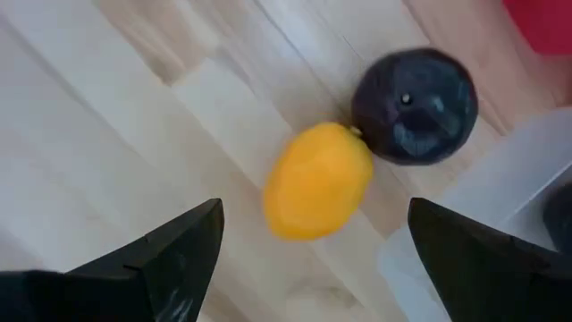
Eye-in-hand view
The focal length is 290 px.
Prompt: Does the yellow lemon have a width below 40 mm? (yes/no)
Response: No

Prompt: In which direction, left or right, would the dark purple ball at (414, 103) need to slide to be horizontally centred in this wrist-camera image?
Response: Left

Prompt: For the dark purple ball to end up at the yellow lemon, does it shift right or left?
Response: Left

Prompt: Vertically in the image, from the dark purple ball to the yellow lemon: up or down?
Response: Down

